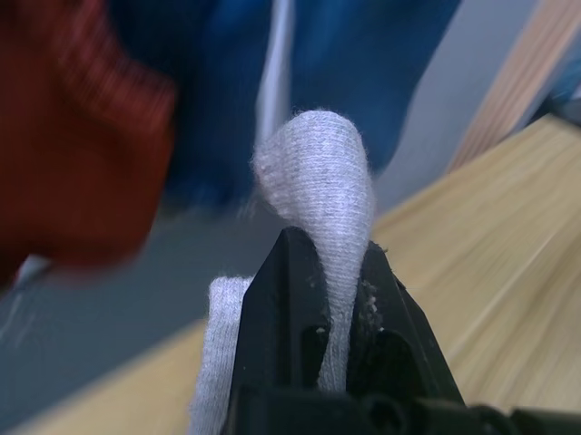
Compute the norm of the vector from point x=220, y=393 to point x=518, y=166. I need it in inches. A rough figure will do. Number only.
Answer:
19
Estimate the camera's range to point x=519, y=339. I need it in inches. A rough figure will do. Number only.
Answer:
11
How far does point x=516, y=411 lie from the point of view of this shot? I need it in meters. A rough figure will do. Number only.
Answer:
0.05
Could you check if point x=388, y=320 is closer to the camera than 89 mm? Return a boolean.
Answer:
True
